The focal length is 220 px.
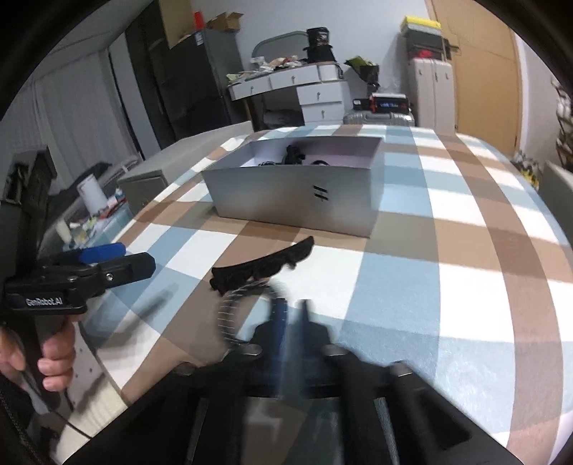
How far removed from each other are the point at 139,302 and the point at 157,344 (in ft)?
0.212

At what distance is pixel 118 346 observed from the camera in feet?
0.460

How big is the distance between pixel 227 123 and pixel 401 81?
163.6 cm

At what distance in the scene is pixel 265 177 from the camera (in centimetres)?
19.0

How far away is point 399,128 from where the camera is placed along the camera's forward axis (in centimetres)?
45.2

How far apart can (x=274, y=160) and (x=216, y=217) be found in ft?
0.359

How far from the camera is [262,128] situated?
1908 mm

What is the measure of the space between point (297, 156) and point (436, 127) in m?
1.525

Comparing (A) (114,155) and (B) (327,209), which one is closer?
(B) (327,209)

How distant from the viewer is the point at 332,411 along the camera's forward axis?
0.301 feet

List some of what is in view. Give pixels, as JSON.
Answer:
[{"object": "bracelet", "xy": [229, 314]}]

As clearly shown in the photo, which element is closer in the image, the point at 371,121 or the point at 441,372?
the point at 441,372

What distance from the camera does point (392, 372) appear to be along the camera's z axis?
6.4cm

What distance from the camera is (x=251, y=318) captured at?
0.148 meters

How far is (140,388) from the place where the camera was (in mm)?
110

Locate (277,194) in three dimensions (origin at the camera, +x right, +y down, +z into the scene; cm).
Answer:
(-1.4, -5.0, 19.9)

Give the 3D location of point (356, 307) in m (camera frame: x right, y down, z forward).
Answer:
(0.042, 0.039, 0.138)

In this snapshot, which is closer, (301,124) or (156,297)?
(156,297)
